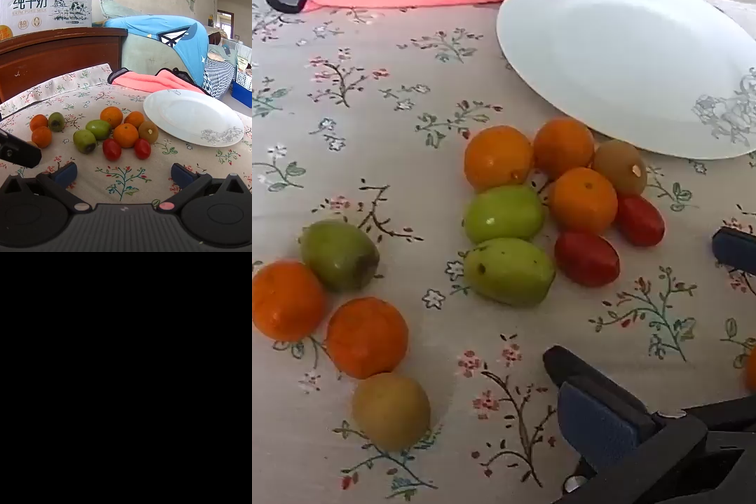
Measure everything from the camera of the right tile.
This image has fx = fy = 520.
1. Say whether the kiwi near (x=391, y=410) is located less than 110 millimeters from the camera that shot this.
No
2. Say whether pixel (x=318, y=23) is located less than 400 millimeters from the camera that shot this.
Yes
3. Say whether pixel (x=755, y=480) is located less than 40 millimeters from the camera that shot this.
No
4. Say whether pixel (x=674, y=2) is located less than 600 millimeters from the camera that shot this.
Yes
